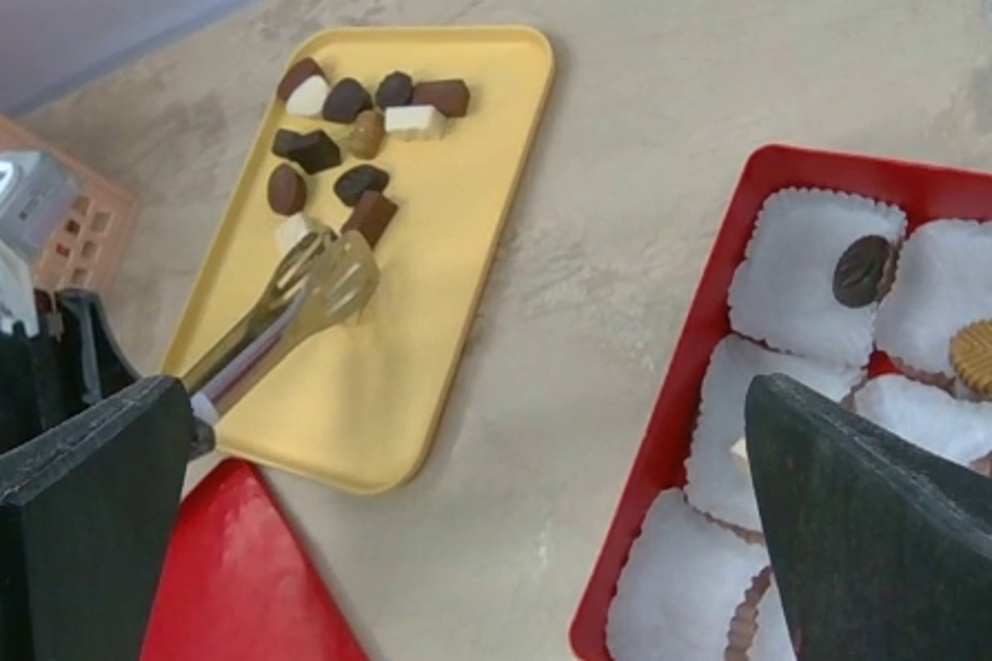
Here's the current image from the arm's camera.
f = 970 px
Distance from the claw tips to the red box near column 937, row 191 is estimated at 356 millimetres.
The distance from the fingertips to the yellow tray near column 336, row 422 is 436 millimetres.
